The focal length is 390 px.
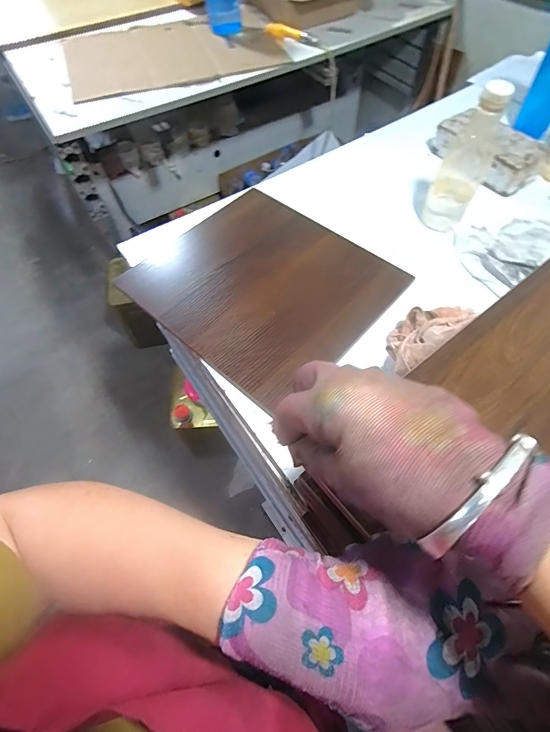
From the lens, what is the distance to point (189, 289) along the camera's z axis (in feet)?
2.128

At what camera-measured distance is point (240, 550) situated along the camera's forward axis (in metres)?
0.217

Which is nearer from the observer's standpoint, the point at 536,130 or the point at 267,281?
the point at 267,281

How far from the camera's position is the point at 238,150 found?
170.9 cm

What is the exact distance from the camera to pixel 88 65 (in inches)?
48.23

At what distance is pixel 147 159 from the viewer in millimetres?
1552

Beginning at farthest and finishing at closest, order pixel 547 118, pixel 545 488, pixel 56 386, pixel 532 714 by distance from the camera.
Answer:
pixel 56 386
pixel 547 118
pixel 532 714
pixel 545 488

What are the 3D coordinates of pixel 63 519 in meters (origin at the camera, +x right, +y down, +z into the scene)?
(-0.132, 0.096, 0.241)

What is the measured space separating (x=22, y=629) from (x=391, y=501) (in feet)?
0.659

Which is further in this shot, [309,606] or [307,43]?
[307,43]

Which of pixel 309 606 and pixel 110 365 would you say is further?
pixel 110 365

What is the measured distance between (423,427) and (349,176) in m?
0.782

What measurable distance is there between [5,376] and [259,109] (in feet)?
5.438

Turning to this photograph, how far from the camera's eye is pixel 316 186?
801 mm

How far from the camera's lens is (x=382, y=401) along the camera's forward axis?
18.1 cm

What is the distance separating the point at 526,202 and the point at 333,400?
2.749 ft

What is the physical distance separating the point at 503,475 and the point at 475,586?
9.2 cm

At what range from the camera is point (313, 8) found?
4.232 ft

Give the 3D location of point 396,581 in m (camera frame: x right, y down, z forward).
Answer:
(0.063, 0.112, 0.201)

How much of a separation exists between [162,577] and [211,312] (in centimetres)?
45.7

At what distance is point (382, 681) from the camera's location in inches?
7.11

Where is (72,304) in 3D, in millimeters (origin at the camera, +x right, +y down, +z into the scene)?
(-1099, -336, 2092)

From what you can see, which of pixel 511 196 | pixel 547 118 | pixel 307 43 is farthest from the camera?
pixel 307 43
